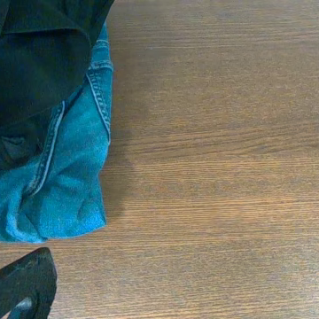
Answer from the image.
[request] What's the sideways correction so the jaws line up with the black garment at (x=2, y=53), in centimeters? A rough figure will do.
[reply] Left: 16 cm
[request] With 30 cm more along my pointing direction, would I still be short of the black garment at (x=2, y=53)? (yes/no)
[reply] No
